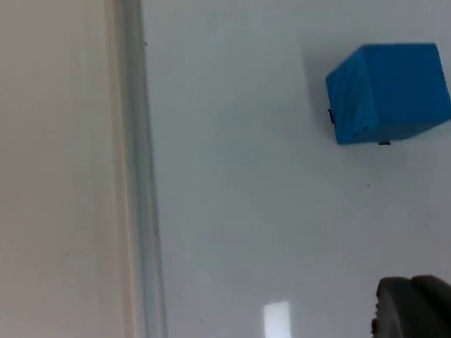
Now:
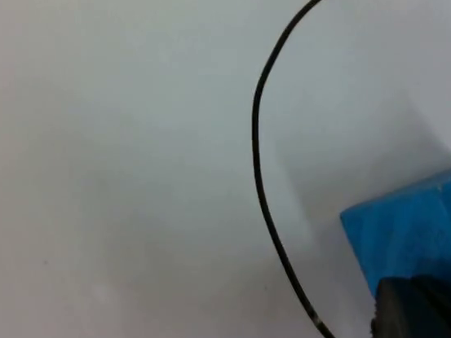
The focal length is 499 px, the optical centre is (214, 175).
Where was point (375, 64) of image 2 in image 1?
out of view
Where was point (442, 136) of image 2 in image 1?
out of view
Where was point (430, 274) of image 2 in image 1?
on the gripper
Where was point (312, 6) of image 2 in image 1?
out of view
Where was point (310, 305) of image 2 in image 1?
out of view
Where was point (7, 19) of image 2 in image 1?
out of view
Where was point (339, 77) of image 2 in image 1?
out of view
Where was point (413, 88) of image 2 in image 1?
out of view
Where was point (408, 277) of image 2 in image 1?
on the gripper
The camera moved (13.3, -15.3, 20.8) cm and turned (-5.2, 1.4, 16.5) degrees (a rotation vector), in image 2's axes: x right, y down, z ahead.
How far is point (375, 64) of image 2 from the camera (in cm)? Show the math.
Same point in image 1: out of view, so can't triangulate
Estimated depth ≈ 18.1 cm
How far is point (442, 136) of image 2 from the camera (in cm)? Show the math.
Same point in image 1: out of view, so can't triangulate
Estimated depth ≈ 18.0 cm
